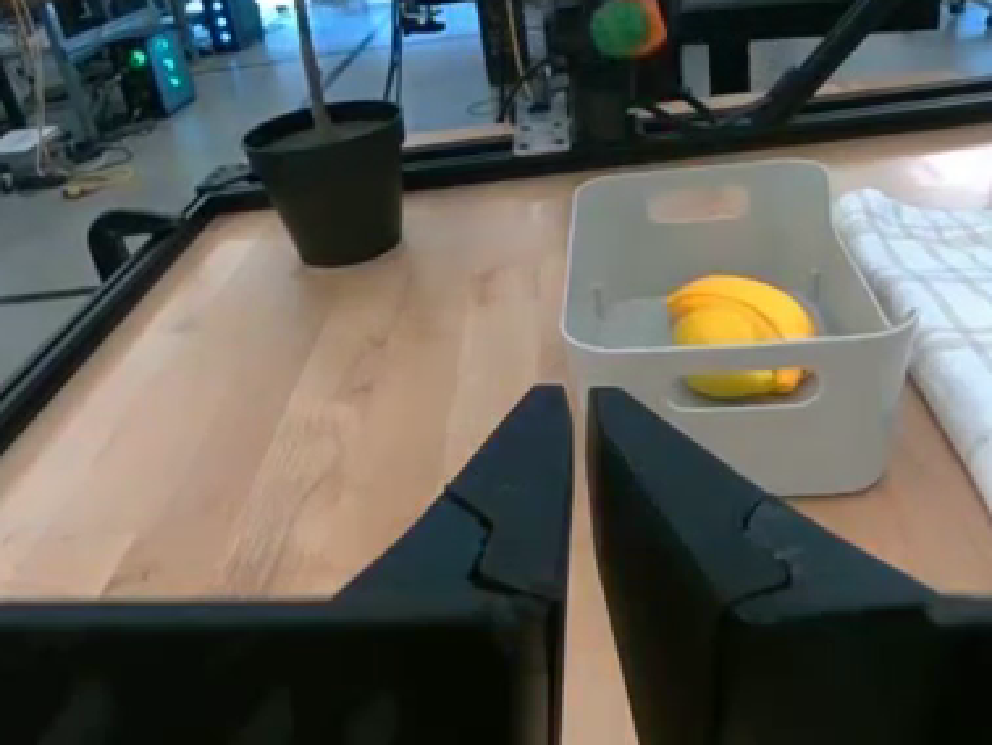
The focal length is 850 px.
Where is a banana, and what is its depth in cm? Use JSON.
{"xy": [728, 310], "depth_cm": 42.3}
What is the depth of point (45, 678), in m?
0.035
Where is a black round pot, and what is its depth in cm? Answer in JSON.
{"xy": [331, 179], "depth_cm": 60.0}
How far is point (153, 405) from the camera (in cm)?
49.4
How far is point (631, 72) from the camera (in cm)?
73.3
